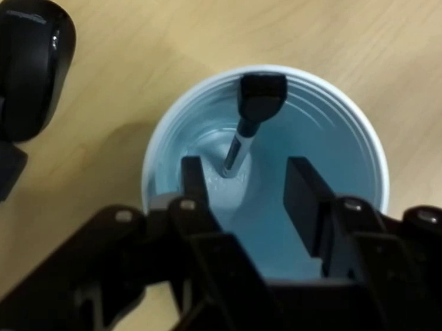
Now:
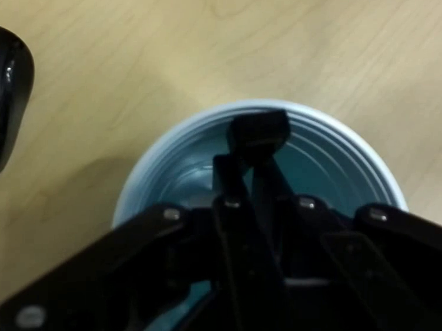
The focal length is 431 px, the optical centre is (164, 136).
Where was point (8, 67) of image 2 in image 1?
[54, 36]
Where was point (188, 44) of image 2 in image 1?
[211, 17]
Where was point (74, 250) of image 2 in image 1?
[107, 195]
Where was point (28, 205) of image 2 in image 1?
[69, 155]
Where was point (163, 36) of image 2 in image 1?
[189, 9]
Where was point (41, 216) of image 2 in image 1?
[80, 166]
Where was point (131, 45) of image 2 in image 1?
[160, 18]
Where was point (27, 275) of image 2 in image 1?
[67, 215]
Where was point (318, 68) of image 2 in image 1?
[329, 41]
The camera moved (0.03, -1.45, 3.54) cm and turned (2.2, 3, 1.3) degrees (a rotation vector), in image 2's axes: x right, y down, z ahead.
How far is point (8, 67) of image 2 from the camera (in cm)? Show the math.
Same point in image 1: (54, 36)
Lens distortion: small
Without the rotation = (54, 36) rotated by (-2.2, -3, -1.3) degrees = (29, 55)
Disparity in x = 29 − 8 = 21 px
Pixels from centre = 29 − 164 = -135 px
Depth = (focal length × move right − pixels from centre × move ahead) / disparity = (431 × 0.03 − (-135) × 3.54) / 21 = (12.93 − (-477.9)) / 21 = 490.83 / 21 = 23.4 cm
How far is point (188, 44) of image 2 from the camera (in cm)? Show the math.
Same point in image 1: (211, 17)
Lens distortion: small
Without the rotation = (211, 17) rotated by (-2.2, -3, -1.3) degrees = (185, 34)
Disparity in y = 34 − 44 = -10 px
Pixels from centre = 34 − 136 = -102 px
Depth = (focal length × move down − pixels from centre × move ahead) / disparity = (431 × (-1.45) − (-102) × 3.54) / (-10) = (-624.95 − (-361.08)) / (-10) = -263.87 / (-10) = 26.4 cm
